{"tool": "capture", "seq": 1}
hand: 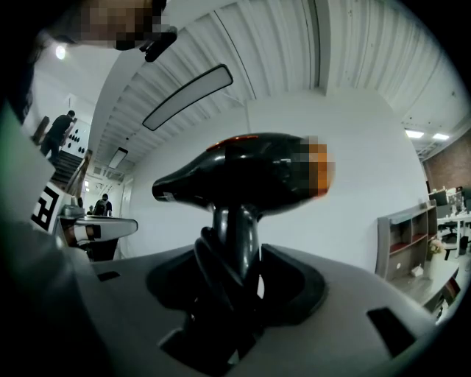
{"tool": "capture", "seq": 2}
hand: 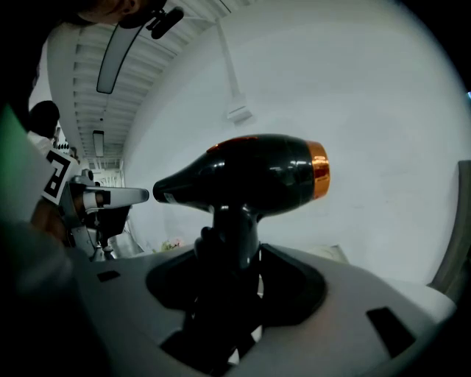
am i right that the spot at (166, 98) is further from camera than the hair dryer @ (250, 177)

yes

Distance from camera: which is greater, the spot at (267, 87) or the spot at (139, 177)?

The spot at (139, 177) sits farther back.

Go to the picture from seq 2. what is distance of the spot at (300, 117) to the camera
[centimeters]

The depth is 28.8 centimetres.

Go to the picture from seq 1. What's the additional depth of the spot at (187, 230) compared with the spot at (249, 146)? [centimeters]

Something like 99.8 centimetres.

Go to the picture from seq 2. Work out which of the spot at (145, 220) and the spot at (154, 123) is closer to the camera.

The spot at (154, 123), it seems.

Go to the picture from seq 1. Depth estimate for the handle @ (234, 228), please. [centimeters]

8.8 centimetres or so.

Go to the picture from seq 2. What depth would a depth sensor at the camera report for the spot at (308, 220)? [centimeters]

It's 30.6 centimetres away.

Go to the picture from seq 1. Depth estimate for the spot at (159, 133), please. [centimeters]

Depth: 158.0 centimetres.

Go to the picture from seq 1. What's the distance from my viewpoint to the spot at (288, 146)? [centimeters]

Roughly 9.2 centimetres from the viewpoint.

